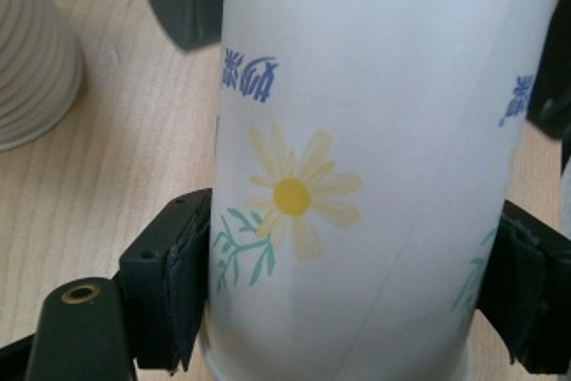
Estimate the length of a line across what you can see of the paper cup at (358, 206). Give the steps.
Actual size ≈ 4.5 cm
Edges: (215, 197), (499, 215)
Size in pixels = √((499 - 215)² + (215 - 197)²) = 285 px
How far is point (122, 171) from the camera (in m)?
0.15
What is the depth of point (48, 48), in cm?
13.0
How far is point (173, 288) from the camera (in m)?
0.06
